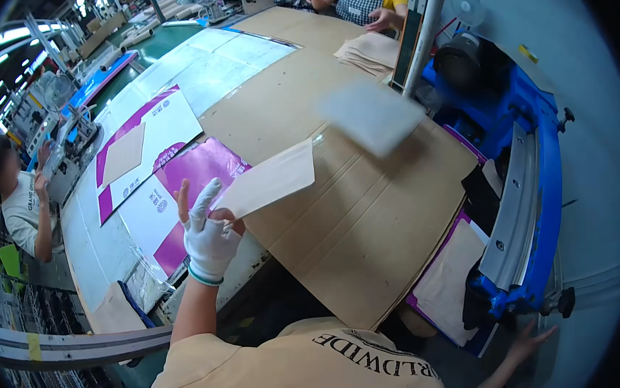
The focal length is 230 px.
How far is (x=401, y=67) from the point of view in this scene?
0.501 m

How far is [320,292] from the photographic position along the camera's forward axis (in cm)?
40.3

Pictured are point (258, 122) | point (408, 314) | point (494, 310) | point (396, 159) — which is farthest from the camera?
point (258, 122)

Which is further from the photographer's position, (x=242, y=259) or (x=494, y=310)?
(x=242, y=259)

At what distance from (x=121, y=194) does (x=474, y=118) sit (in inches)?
44.08

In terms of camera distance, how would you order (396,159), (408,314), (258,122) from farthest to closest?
(258,122), (396,159), (408,314)

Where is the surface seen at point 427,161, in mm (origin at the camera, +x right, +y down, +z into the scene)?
(297, -81, 509)

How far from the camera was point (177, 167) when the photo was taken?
0.538 m

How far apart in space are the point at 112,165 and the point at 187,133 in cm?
35.6

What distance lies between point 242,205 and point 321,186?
0.676 ft

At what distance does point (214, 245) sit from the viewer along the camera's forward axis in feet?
0.861

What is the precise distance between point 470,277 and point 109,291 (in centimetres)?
79.5

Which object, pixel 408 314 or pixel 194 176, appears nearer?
pixel 408 314

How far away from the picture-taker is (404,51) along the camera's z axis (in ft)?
1.483

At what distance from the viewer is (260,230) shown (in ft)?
1.489

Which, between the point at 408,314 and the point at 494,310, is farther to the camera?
the point at 408,314

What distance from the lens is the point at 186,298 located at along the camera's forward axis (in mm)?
277

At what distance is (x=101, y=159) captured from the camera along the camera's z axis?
1.974 ft

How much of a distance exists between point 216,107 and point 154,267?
1.634ft

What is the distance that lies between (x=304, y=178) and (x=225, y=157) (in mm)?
328

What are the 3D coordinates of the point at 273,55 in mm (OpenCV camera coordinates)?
(-129, -513, 712)

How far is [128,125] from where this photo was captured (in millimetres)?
643

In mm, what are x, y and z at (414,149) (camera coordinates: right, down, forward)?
(269, -114, 522)
